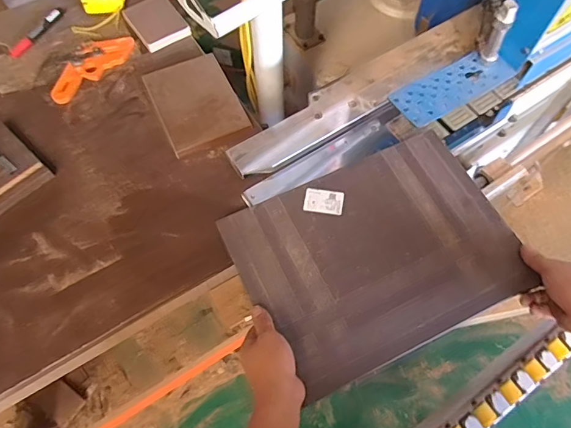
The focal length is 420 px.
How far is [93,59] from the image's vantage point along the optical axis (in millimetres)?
845

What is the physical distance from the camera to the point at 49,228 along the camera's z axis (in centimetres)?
69.3

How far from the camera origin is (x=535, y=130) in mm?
1035

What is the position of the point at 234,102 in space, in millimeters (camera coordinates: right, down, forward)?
(-90, -200, 774)

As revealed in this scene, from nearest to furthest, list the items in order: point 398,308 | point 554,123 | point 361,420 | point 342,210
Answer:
point 398,308 → point 342,210 → point 554,123 → point 361,420

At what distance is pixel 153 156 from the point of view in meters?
0.74

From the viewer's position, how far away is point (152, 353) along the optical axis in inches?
55.23

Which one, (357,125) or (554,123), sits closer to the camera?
(357,125)

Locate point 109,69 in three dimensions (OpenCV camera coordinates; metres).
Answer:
(-0.336, -0.275, 0.842)

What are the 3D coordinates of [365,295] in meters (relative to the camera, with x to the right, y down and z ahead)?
(0.115, 0.117, 0.594)

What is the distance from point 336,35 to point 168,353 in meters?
1.14

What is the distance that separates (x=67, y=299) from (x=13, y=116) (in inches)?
14.90

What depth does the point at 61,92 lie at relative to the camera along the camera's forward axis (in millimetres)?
813

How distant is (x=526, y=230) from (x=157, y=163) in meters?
1.46

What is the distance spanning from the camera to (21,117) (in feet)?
2.60

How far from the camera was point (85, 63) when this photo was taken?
0.84 m

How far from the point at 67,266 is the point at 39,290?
0.05 m

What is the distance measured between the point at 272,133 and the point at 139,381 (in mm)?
1042

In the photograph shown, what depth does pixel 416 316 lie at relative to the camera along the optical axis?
58.0cm

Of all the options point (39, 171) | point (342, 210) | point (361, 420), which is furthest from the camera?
point (361, 420)

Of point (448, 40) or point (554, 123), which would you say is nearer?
point (448, 40)

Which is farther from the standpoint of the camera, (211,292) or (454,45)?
(211,292)

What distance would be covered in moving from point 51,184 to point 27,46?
1.079 ft
